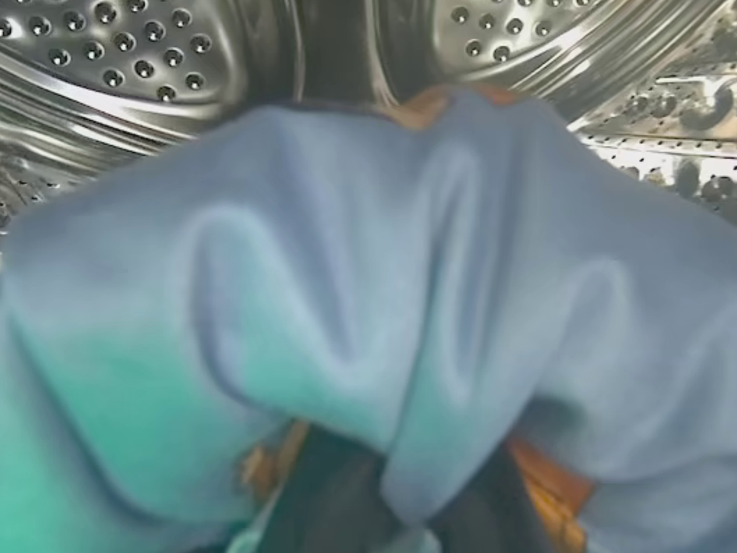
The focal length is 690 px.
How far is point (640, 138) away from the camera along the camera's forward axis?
310mm

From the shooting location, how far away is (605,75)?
12.65 inches

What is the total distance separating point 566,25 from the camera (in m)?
0.309

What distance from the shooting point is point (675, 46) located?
30.2 centimetres
